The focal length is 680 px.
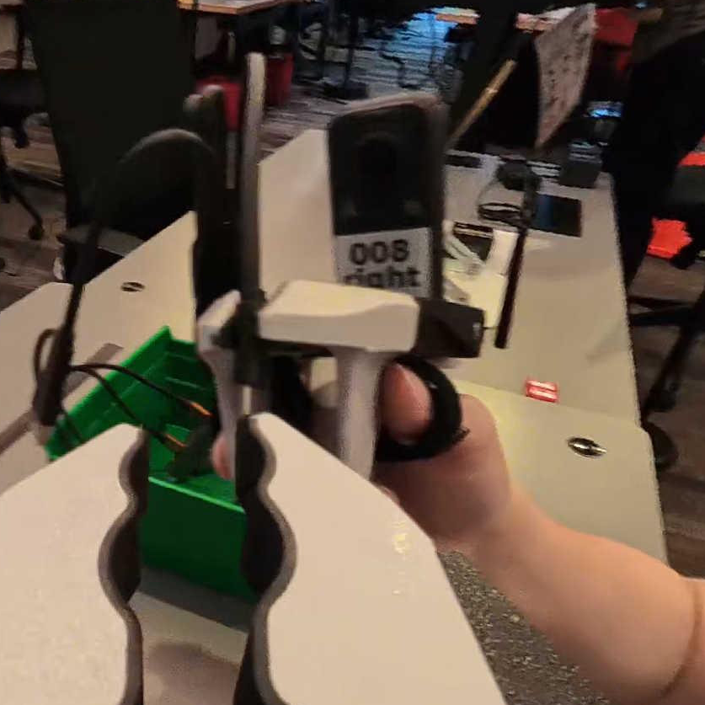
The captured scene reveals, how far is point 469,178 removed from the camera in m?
1.743

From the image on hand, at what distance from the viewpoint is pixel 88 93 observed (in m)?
1.430

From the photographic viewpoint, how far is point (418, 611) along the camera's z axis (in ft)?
0.274

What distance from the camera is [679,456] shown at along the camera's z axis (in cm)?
212.5

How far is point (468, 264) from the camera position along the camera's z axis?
120.0cm

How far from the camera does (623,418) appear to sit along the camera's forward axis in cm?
90.3

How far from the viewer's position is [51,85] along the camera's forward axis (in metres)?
1.353

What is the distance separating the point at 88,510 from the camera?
92 mm
